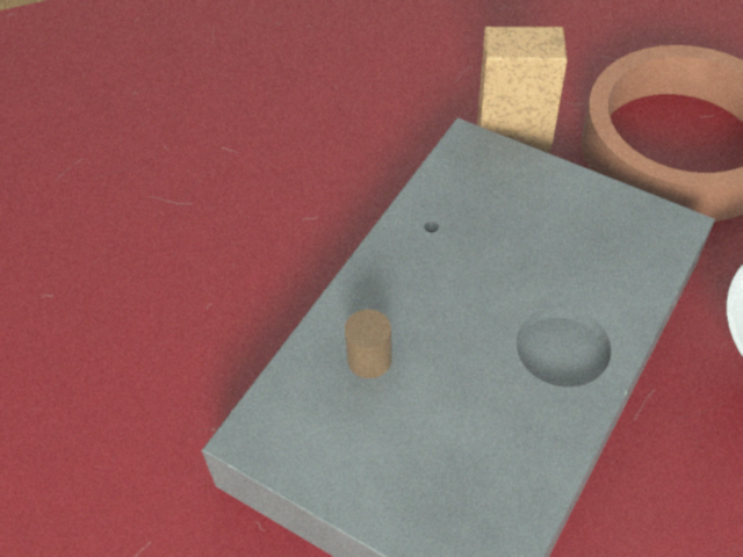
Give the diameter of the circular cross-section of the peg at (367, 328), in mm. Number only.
17
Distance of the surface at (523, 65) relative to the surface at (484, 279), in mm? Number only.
97
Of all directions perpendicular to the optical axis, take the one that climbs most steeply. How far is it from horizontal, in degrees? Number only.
36
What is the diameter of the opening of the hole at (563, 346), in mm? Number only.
35
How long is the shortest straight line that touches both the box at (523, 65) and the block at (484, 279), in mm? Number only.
5
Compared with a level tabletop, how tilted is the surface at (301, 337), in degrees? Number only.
0
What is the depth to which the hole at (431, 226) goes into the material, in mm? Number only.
6
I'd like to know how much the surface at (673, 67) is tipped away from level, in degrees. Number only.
90
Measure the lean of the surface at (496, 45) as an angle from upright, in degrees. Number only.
90
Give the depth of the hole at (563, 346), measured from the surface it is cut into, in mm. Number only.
7
